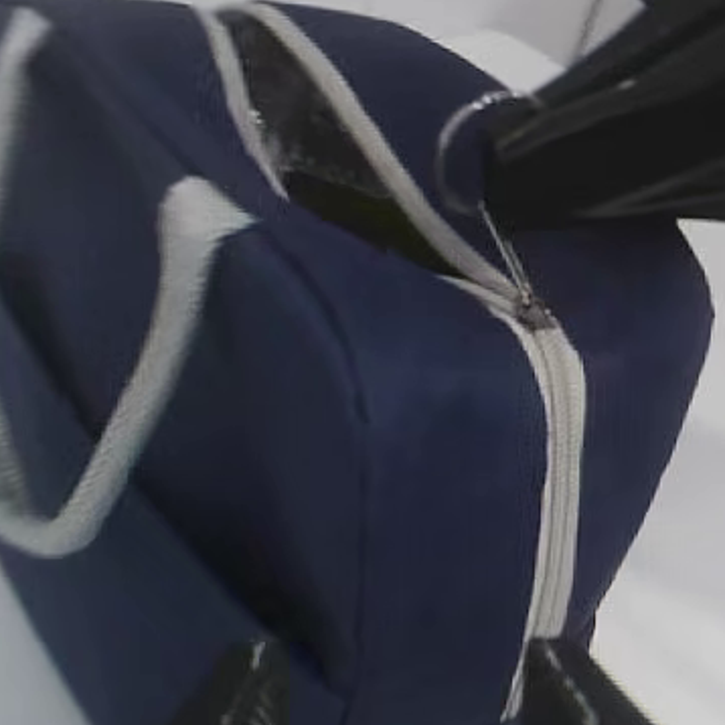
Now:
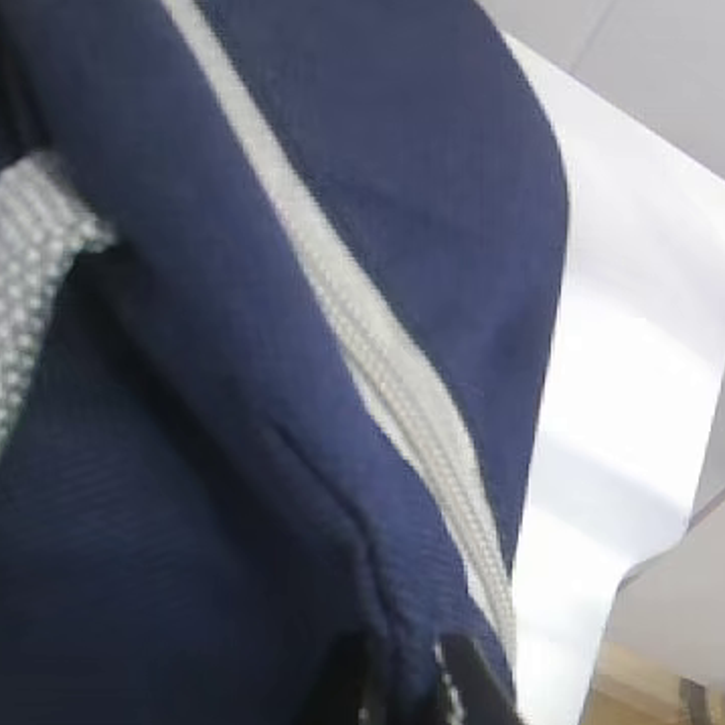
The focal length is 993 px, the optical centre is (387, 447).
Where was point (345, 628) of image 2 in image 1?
moved
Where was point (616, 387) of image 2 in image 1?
out of view
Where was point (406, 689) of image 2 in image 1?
on the gripper
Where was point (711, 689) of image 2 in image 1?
out of view
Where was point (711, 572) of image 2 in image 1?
out of view
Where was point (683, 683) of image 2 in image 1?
out of view
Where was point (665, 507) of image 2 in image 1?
out of view
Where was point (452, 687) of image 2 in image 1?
on the gripper
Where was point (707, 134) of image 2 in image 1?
out of view
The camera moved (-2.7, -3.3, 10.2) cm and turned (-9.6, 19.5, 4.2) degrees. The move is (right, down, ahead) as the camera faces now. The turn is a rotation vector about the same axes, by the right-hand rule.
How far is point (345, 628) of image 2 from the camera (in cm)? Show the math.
Same point in image 1: it moved, so can't triangulate
Depth ≈ 11.0 cm
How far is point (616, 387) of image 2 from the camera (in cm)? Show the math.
Same point in image 1: out of view, so can't triangulate
Depth ≈ 50.7 cm
